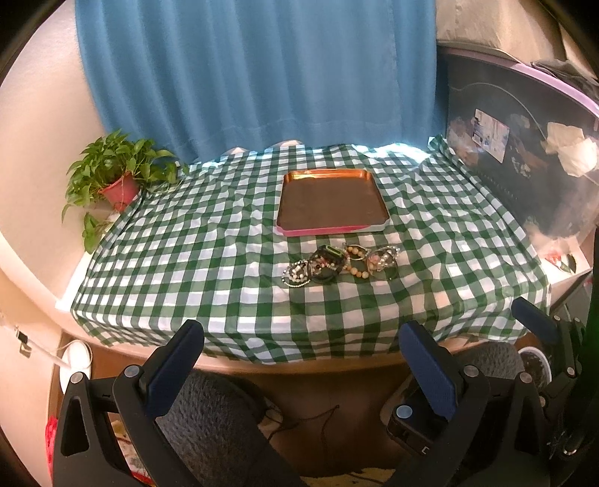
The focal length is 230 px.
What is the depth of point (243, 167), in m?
0.735
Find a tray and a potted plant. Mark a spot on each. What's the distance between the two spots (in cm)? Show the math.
Tray: at (321, 202), depth ≈ 56.6 cm
Potted plant: at (117, 166), depth ≈ 54.6 cm
Gap in the image plane ≈ 68.3 cm
Depth gap = 56.6 − 54.6 = 2.0 cm
Total distance = √(gap in the image plane² + depth gap²) = √(68.3² + 2.0²) = 68.3 cm
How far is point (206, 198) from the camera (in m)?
0.637
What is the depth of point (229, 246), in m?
0.492
